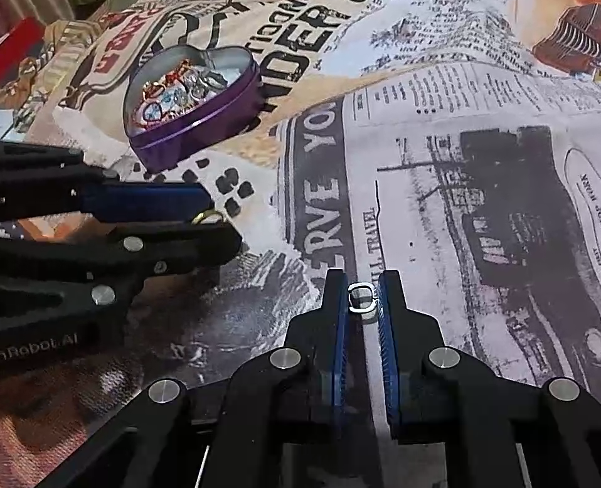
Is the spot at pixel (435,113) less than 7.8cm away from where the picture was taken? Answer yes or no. No
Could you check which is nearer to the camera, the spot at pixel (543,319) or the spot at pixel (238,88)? It's the spot at pixel (543,319).
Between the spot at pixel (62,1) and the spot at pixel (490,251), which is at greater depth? The spot at pixel (62,1).
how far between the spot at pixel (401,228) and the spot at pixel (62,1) Close to 192.8cm.
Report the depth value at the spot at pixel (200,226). 14.6cm, roughly.
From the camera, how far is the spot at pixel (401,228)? That's 15.3cm.
